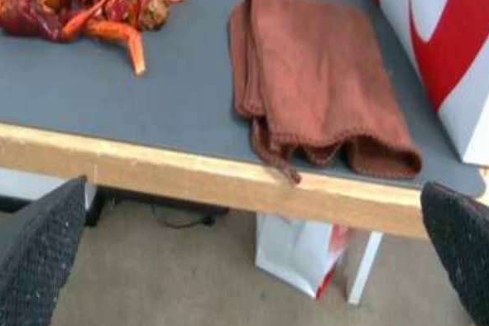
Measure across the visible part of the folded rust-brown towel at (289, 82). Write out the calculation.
Actual size ≈ 13.1 cm
Edge pixels: (232, 84), (390, 80)
Size in the image = √((390 - 232)² + (84 - 80)²) = 158 px
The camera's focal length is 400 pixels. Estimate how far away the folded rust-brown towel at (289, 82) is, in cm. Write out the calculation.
Depth = focal length × actual size / size in the image = 400 × 13.1 / 158 = 33.2 cm
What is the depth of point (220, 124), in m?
0.29
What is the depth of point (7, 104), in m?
0.29
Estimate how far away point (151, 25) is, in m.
0.38
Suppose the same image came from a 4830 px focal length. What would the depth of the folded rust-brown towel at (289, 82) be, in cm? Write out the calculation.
Depth = focal length × actual size / size in the image = 4830 × 13.1 / 158 = 400.5 cm
